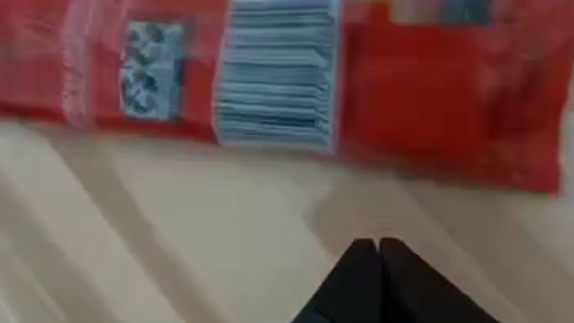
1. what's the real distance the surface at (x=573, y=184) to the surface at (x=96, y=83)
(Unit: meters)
0.115 meters.
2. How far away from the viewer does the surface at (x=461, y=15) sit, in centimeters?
10.4 centimeters.
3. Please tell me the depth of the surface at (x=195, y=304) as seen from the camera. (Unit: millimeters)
140 millimeters.
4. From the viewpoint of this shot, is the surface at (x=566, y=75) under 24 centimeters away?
Yep.
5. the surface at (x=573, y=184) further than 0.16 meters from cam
Nope.
